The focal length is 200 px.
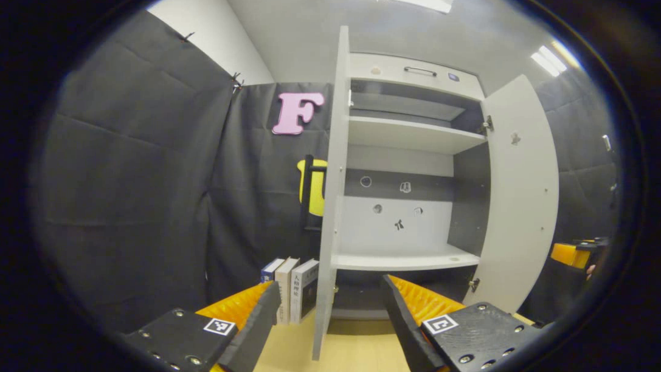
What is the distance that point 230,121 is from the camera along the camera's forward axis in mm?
825

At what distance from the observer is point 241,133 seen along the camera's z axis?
828 mm

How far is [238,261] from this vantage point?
79.7 cm

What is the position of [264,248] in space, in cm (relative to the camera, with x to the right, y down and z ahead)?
(-29.2, 31.9, 78.9)

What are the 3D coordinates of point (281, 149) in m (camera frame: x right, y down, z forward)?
(-0.213, -0.177, 0.807)

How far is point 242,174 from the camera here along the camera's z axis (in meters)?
0.821

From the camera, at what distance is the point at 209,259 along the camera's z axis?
80.3cm

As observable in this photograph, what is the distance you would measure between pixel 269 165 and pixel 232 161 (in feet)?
0.663

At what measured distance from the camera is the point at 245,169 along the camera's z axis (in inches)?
32.38

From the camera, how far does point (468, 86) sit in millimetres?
362

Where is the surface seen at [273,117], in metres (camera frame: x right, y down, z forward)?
(-0.266, -0.361, 0.826)

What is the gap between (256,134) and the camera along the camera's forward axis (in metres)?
0.821

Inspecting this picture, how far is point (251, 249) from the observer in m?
0.799

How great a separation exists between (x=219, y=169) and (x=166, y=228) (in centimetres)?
42.1
